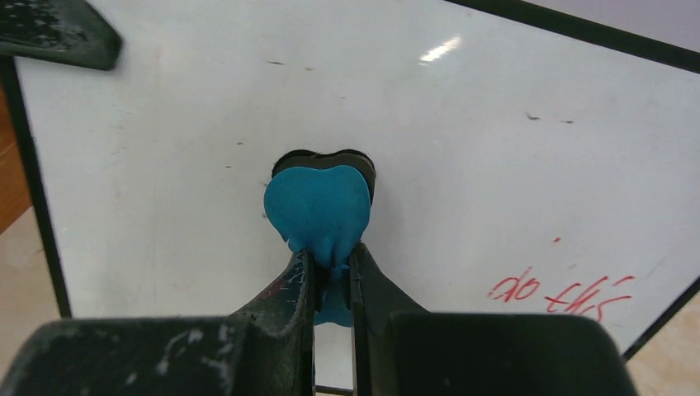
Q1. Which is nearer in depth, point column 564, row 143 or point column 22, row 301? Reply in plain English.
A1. I'd say point column 564, row 143.

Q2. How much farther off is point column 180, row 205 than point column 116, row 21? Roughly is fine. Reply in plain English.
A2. Close to 3 centimeters.

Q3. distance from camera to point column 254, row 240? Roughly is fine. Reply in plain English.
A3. 15 centimeters, roughly.

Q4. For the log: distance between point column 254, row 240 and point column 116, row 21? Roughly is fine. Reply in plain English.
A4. I get 9 centimeters.

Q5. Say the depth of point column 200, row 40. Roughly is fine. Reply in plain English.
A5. Around 11 centimeters.

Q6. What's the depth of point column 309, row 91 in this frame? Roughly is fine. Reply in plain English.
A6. The depth is 12 centimeters.

